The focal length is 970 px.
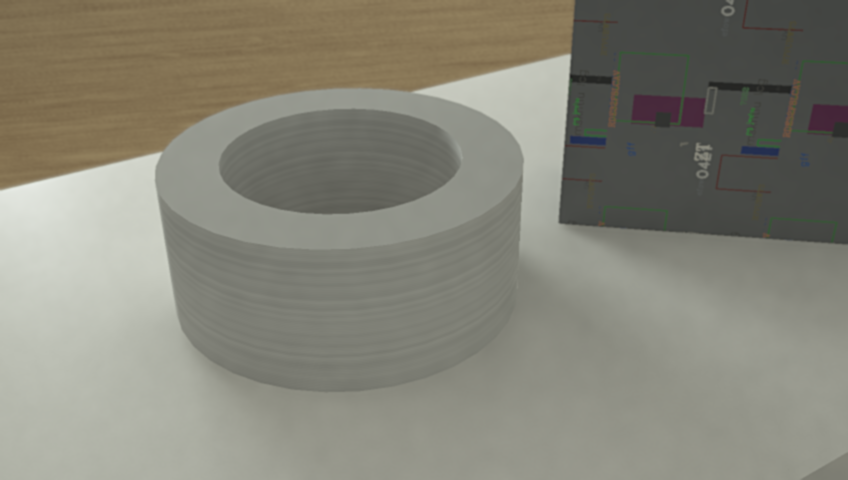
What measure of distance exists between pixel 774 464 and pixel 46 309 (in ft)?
0.745

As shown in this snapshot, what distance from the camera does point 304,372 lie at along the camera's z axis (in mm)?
277

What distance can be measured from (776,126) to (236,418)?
0.666ft

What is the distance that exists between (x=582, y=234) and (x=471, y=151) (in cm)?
7.1

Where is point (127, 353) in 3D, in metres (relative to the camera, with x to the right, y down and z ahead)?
(-0.091, 0.035, 0.296)

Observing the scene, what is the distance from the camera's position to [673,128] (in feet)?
1.105

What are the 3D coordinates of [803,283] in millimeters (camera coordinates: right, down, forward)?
(128, 15, 327)

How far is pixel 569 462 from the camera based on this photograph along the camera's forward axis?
0.834ft

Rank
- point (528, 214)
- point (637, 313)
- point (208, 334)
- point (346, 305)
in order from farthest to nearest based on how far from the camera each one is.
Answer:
1. point (528, 214)
2. point (637, 313)
3. point (208, 334)
4. point (346, 305)

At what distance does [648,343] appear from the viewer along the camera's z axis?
11.77 inches

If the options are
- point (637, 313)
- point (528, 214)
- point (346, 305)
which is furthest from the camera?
point (528, 214)

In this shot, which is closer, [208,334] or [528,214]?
[208,334]

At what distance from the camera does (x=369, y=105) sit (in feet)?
1.114

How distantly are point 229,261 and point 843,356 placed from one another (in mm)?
184

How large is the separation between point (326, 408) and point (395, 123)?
109 millimetres

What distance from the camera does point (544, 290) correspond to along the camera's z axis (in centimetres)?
32.5

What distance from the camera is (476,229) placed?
10.70 inches

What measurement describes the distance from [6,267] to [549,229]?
194 mm

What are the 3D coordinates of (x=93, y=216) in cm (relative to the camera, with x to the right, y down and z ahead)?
(-12.6, -0.9, 37.1)

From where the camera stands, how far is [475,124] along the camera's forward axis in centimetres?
32.5

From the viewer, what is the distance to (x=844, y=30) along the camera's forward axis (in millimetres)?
311

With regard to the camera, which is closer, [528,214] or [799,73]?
[799,73]
